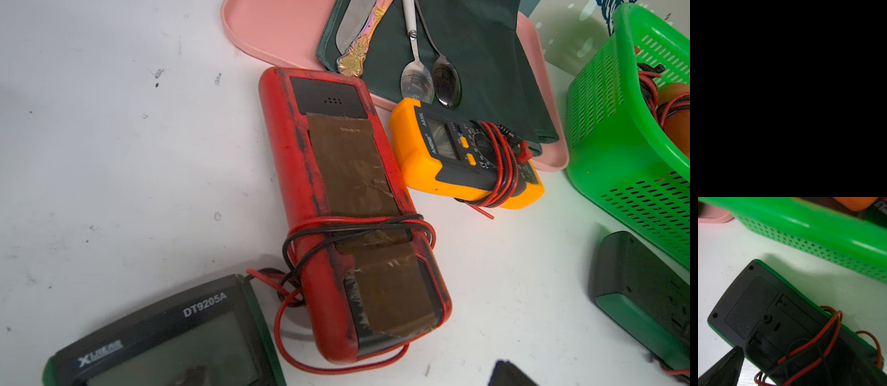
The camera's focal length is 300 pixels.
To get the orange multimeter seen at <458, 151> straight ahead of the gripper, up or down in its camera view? Shift up, then it points at the orange multimeter seen at <458, 151>.
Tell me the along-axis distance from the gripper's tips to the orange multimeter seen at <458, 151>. 0.159 m ahead.
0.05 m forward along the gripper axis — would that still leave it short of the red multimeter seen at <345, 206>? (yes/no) yes
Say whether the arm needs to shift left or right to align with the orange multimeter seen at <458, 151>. Right, as far as I can tell.
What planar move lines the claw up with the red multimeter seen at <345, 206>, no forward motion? Shift 0.003 m left and 0.009 m up.
